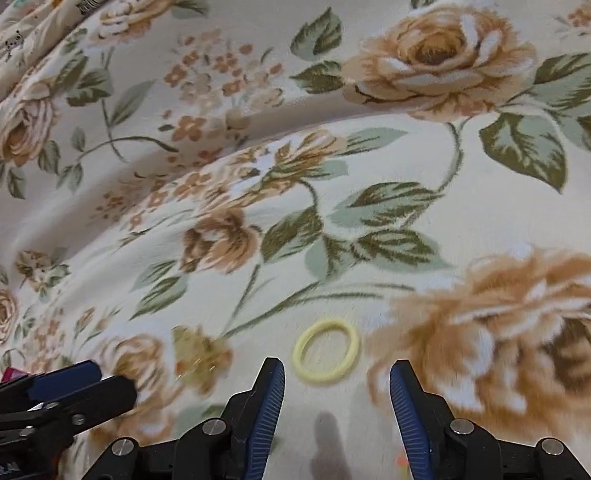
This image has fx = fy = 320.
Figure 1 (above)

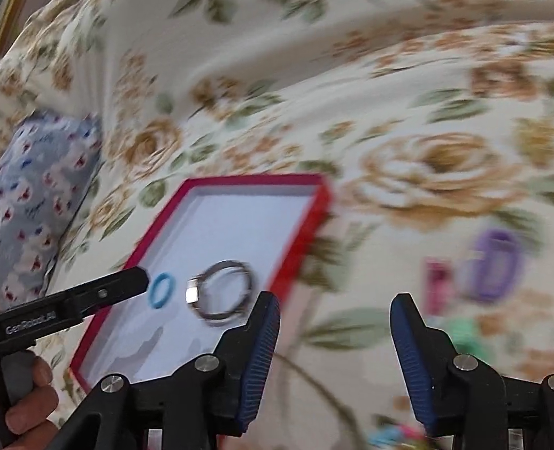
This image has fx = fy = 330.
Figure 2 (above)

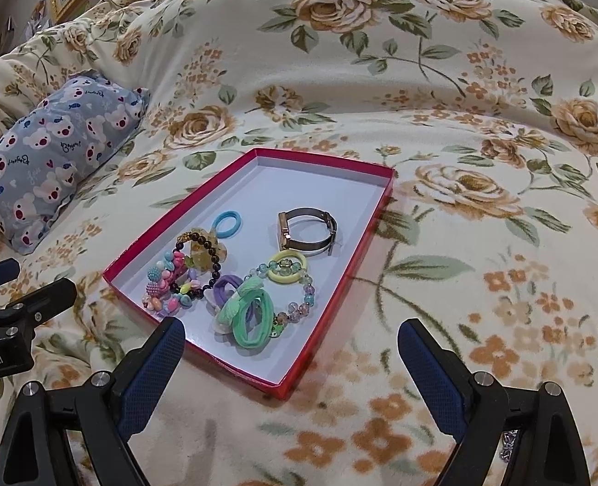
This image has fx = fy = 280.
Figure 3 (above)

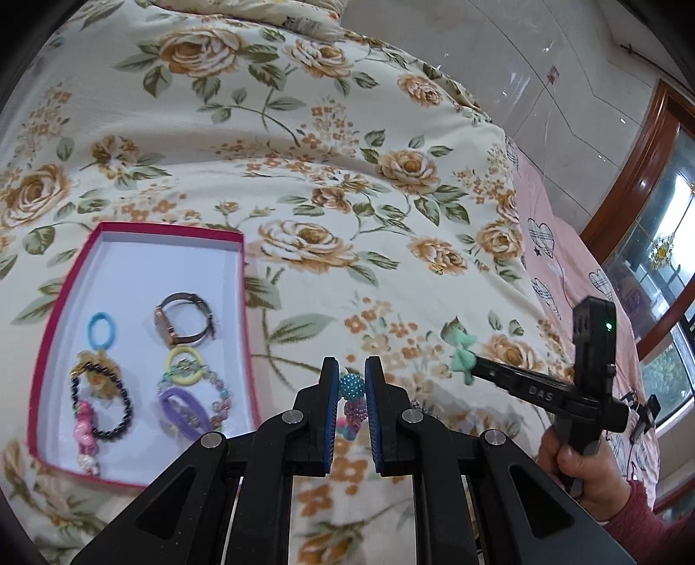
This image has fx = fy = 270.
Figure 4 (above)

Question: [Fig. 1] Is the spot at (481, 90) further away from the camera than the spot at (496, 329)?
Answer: Yes.

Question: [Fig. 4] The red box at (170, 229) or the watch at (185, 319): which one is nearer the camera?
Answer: watch

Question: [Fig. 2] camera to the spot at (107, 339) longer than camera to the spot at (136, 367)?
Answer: Yes.

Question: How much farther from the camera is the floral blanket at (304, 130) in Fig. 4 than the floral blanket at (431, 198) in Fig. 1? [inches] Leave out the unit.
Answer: 10.0

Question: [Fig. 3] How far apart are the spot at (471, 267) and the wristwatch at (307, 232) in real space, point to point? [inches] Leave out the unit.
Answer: 6.7

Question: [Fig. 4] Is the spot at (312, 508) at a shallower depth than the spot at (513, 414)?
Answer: Yes.

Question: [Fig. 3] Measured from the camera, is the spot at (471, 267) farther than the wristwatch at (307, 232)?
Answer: No.

